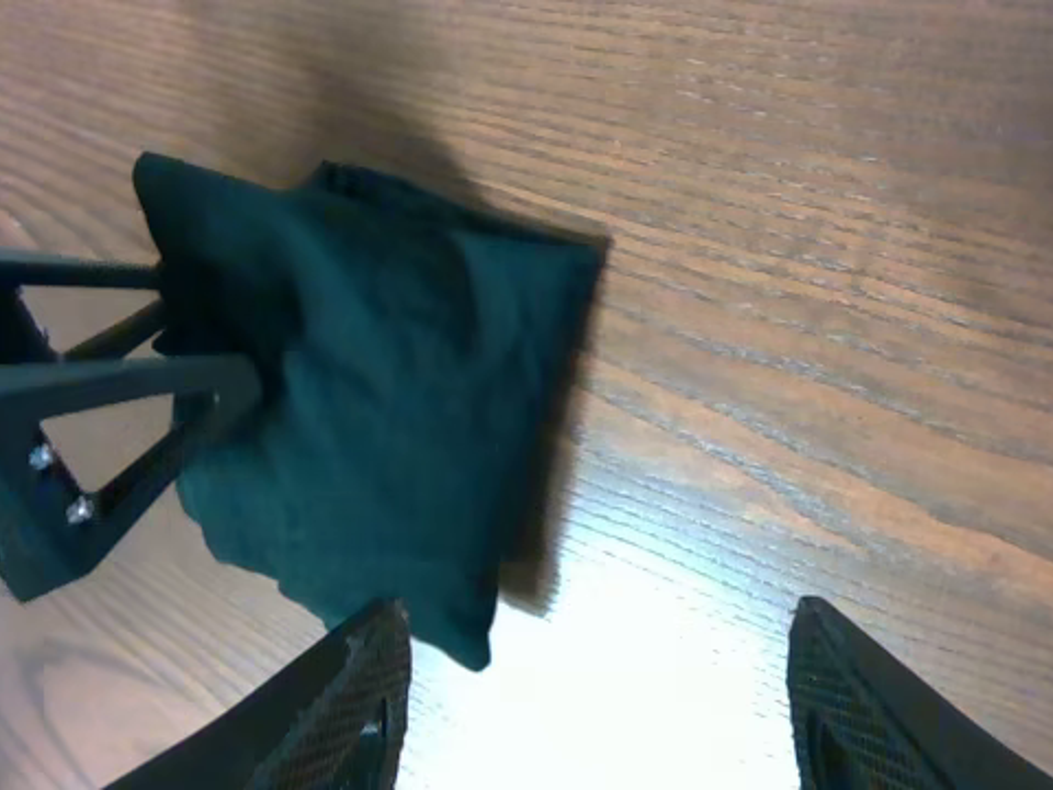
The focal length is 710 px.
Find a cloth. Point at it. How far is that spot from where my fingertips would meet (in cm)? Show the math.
Where the fingertips would meet: pixel (597, 653), depth ≈ 9.5 cm
Cloth: pixel (402, 306), depth ≈ 25.1 cm
Forward = object depth − fingertip depth = 25.1 − 9.5 = 15.6 cm
Right of the fingertips ≈ -6.9 cm
Down from the fingertips ≈ -6.5 cm
Total distance = √(forward² + right² + down²) = √(15.6² + (-6.9)² + (-6.5)²) = 18.3 cm
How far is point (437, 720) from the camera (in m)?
0.291
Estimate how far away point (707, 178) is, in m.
0.259
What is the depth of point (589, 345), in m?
0.273
